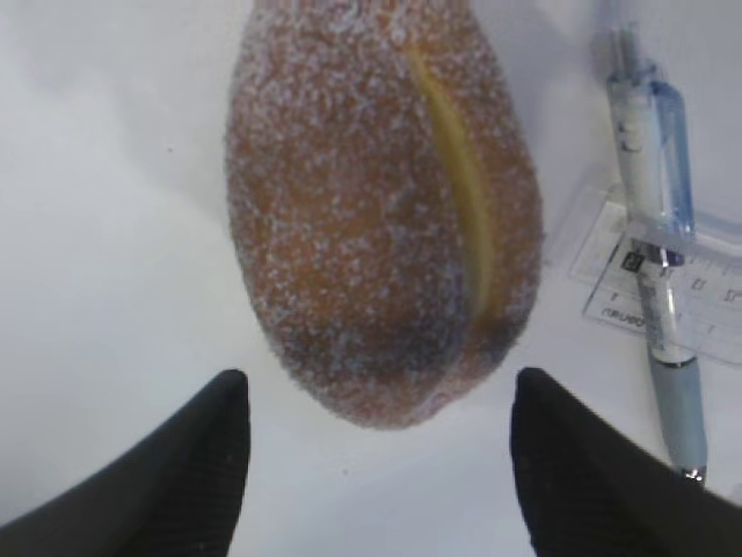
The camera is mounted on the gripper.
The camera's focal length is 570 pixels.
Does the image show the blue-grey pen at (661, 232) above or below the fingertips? The blue-grey pen at (661, 232) appears above the fingertips in the image.
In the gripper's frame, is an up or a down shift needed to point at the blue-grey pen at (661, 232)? The gripper should go up.
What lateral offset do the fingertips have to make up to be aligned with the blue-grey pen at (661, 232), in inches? For the blue-grey pen at (661, 232): 3.0in right.
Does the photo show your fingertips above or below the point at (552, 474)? The fingertips appear above the point at (552, 474) in the photo.
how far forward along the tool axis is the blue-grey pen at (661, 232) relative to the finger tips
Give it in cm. About 4.8cm along the axis.
